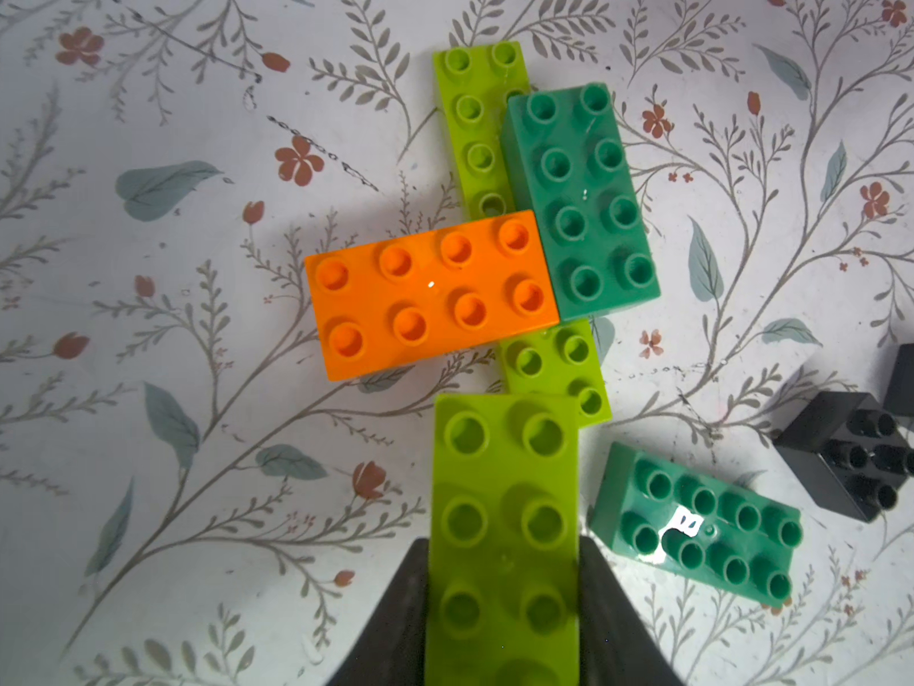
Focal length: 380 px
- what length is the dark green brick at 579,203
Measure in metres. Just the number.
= 0.068
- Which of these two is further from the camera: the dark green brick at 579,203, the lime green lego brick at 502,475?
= dark green brick
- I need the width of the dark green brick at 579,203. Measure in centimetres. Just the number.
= 3.3
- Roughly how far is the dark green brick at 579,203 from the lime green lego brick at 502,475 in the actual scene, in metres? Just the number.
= 0.082
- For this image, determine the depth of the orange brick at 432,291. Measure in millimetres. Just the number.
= 110
